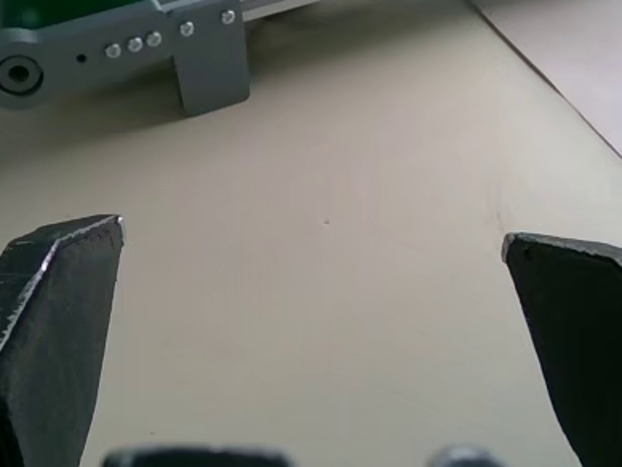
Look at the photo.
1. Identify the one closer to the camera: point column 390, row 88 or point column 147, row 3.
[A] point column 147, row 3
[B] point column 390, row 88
A
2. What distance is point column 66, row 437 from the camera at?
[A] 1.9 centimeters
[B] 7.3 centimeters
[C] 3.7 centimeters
B
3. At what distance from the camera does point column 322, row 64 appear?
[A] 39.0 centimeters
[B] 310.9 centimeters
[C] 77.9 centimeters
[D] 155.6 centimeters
A
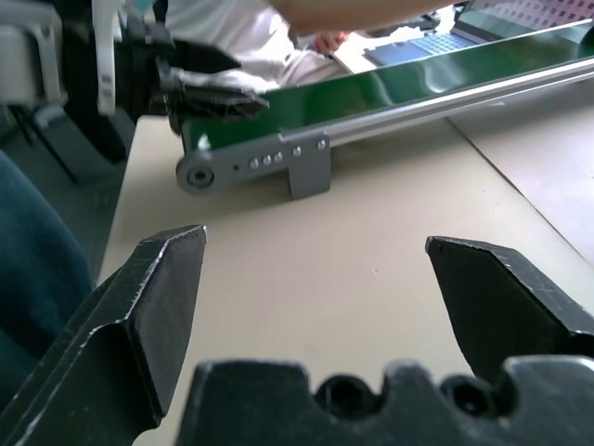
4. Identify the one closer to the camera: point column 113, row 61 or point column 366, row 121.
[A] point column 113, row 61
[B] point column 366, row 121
A
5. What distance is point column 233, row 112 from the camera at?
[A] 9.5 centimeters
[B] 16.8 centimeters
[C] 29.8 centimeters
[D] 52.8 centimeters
C
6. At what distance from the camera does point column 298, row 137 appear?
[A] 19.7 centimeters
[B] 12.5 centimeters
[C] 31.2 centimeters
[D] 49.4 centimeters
C
